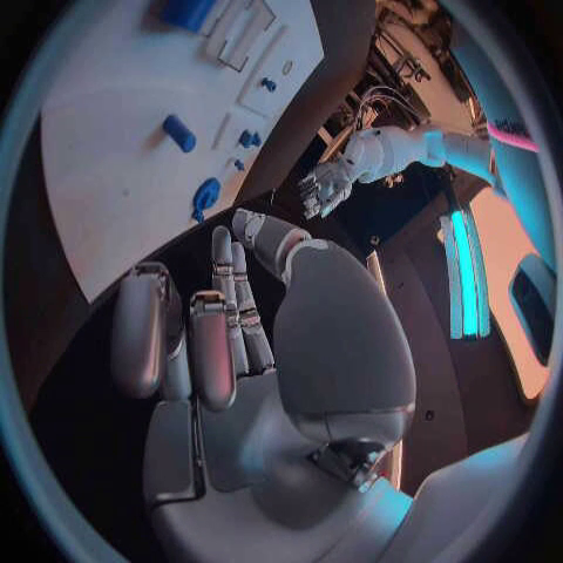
Are the camera and the spot at pixel (219, 217) separated by more than 0.23m? True or false? True
which is nearer, the spot at pixel (406, 253) or the spot at pixel (418, 323) The spot at pixel (418, 323) is the nearer one.
When you look at this photo, can you tell me which of the two, the spot at pixel (394, 222) or the spot at pixel (192, 211), is positioned farther away from the camera that took it? The more distant is the spot at pixel (394, 222).
Check if the spot at pixel (303, 110) is closer to camera than the spot at pixel (345, 135). True or false? True
Q: distance between the spot at pixel (345, 135) and the spot at pixel (418, 323) (meters)? 1.846m or so.
